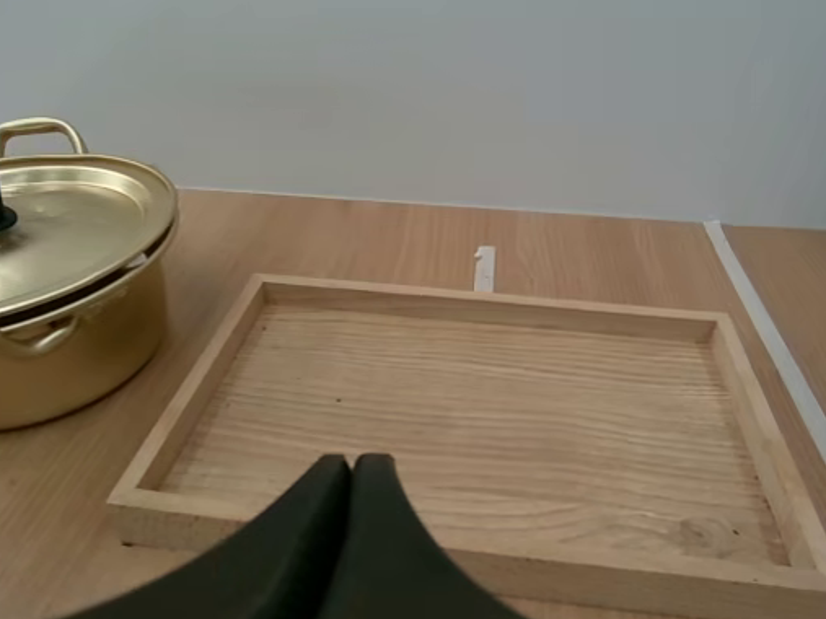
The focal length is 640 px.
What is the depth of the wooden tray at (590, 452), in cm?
26.0
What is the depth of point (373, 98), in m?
0.438
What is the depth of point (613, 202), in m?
0.462
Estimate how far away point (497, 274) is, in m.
0.403
